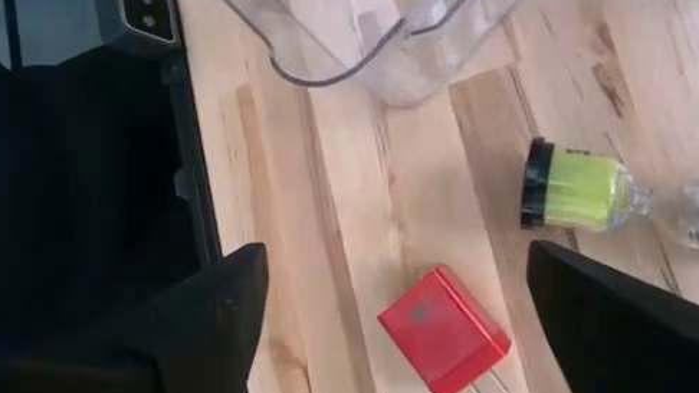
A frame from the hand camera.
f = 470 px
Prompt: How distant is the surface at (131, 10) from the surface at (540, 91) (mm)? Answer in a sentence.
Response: They're about 269 mm apart.

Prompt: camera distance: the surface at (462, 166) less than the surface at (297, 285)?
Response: yep

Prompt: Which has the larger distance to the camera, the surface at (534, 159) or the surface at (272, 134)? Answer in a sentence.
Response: The more distant is the surface at (272, 134).

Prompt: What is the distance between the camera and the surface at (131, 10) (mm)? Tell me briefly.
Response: Depth: 314 mm.

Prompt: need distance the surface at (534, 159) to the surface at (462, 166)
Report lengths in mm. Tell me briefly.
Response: Around 57 mm, point to point.

